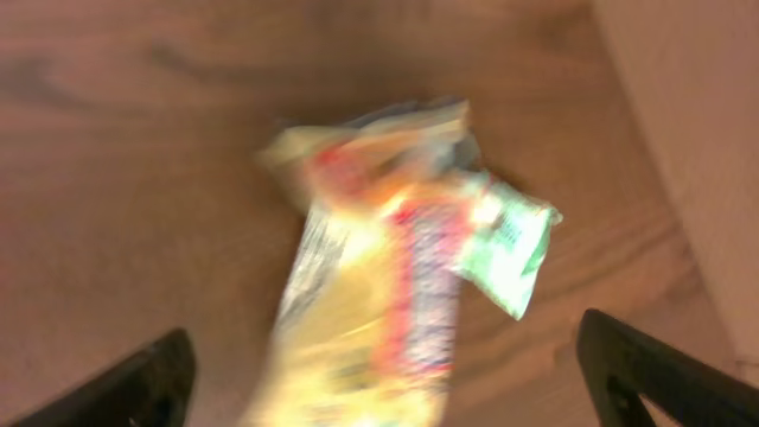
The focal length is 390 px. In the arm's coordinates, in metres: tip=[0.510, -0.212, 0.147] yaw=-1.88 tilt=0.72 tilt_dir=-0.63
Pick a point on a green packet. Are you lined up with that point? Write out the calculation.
Green packet: pixel (504, 248)
Spot straight below the gripper: (311, 327)
Error right in the picture ≈ 0.116 m
Error up in the picture ≈ 0.050 m
Picture right, in the arm's axes = (cos(yaw), sin(yaw)) = (cos(-1.88), sin(-1.88)) = (-0.304, -0.953)
Picture up, in the arm's axes = (-sin(yaw), cos(yaw)) = (0.953, -0.304)
Move = error right × picture right + error up × picture up = 0.116 × (-0.304, -0.953) + 0.050 × (0.953, -0.304) = (0.012, -0.126) m
New position = tip + move = (0.510, -0.212) + (0.012, -0.126) = (0.522, -0.338) m
Distance to move = √(0.012² + (-0.126)²) = 0.127 m
Lined up (within 0.02 m)? 0.127 ≥ 0.02, so no
